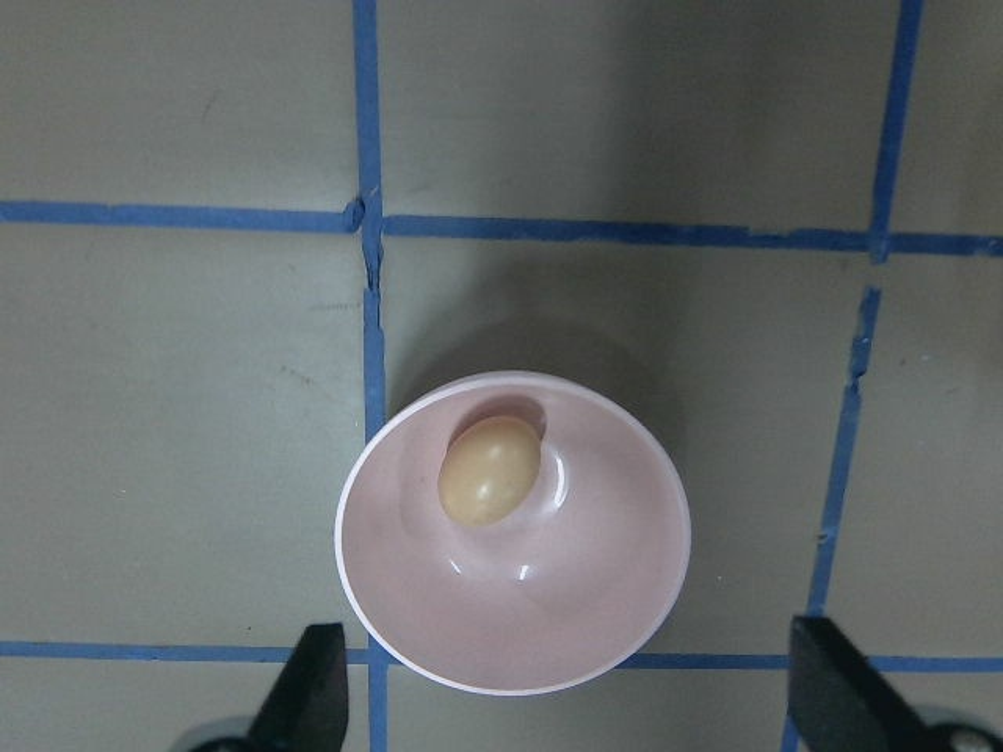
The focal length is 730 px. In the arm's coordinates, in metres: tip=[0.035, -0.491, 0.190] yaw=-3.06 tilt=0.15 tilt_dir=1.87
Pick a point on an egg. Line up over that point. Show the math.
Egg: at (489, 470)
Spot straight below the gripper: (519, 394)
Gap right in the image ≈ -0.015 m
Gap up in the image ≈ -0.028 m
Image right, in the arm's axes = (cos(yaw), sin(yaw)) = (cos(-3.06), sin(-3.06)) = (-0.997, -0.082)
Image up, in the arm's axes = (-sin(yaw), cos(yaw)) = (0.082, -0.997)
Move = gap right × image right + gap up × image up = -0.015 × (-0.997, -0.082) + (-0.028) × (0.082, -0.997) = (0.013, 0.029) m
Goal = tip + move = (0.035, -0.491) + (0.013, 0.029) = (0.048, -0.462) m
Distance to move = √(0.013² + 0.029²) = 0.032 m
Lined up already (within 0.02 m)? 0.032 ≥ 0.02, so no
